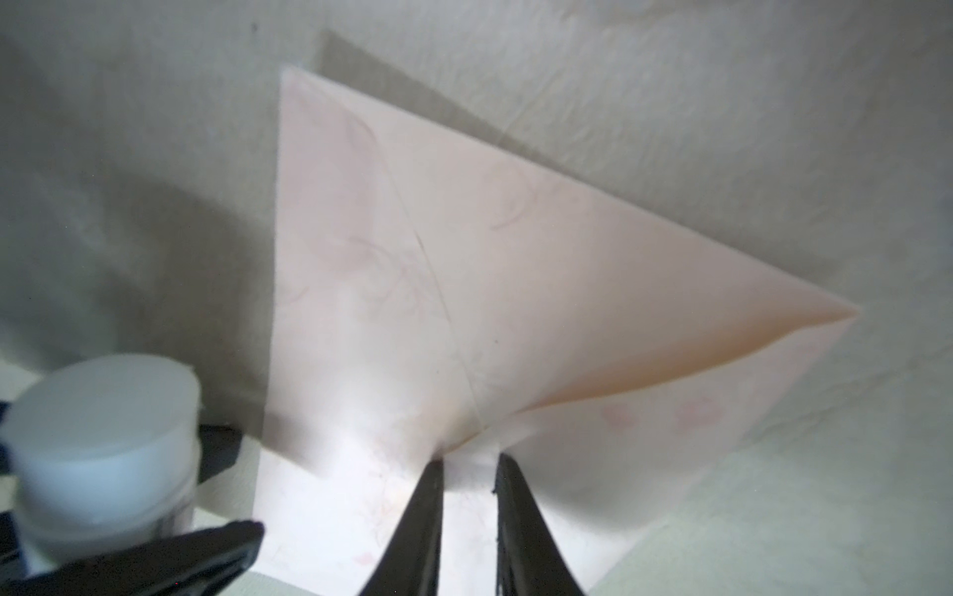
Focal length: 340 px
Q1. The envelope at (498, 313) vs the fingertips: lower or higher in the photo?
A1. Higher.

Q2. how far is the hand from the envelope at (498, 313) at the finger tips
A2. 5.1 cm.

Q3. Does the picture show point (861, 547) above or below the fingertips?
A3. Below.

